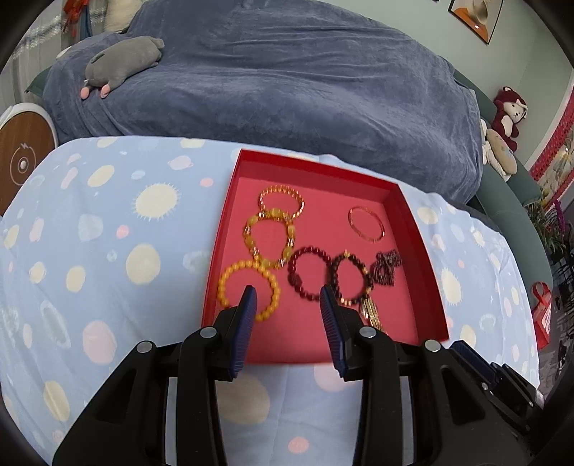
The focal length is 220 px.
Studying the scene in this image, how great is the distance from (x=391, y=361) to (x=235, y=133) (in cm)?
77.8

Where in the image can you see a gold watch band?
(371, 312)

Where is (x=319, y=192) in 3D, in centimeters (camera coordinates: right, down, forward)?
(4.7, -6.0, 32.1)

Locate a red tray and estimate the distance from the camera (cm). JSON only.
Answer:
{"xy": [316, 351], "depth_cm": 19.0}

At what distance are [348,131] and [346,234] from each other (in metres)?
0.591

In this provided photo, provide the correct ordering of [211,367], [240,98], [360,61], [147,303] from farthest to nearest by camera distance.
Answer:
[360,61], [240,98], [147,303], [211,367]

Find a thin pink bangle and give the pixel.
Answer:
(367, 224)

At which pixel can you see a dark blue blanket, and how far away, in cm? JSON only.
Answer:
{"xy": [287, 82], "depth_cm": 73.3}

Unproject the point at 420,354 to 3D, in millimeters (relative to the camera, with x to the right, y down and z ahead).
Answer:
(51, 47, 64)

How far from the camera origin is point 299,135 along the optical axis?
717mm

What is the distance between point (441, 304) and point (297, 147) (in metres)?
0.694

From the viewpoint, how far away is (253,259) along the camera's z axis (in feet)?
0.760

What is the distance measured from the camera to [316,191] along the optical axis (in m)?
0.319

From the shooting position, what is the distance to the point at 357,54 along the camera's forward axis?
31.68 inches

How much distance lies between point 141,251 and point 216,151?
206mm

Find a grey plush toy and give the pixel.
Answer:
(124,61)

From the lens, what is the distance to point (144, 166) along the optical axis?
282 millimetres

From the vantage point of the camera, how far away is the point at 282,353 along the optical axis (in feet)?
0.599

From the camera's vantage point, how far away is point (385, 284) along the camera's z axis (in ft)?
0.819

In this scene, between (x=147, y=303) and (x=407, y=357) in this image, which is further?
(x=147, y=303)

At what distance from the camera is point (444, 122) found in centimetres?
87.9

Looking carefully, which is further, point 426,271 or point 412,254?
point 412,254

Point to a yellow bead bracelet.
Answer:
(275, 293)
